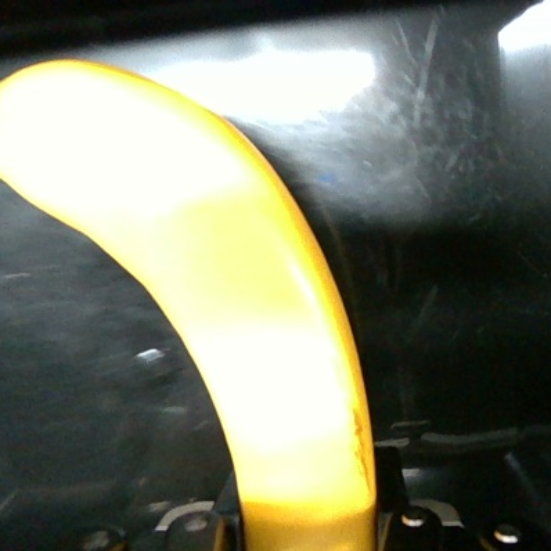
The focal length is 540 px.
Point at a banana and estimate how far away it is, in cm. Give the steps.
Pixel: (254, 313)
Edges: (10, 75), (374, 525)
Apparent size = sqrt((374 - 10)^2 + (525 - 75)^2) = 579 px
True size: about 11.8 cm
Depth = focal length * true size / apparent size = 540 * 11.8 / 579 = 11.0 cm
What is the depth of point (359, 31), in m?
0.164
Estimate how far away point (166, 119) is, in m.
0.098
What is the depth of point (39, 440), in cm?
19.1
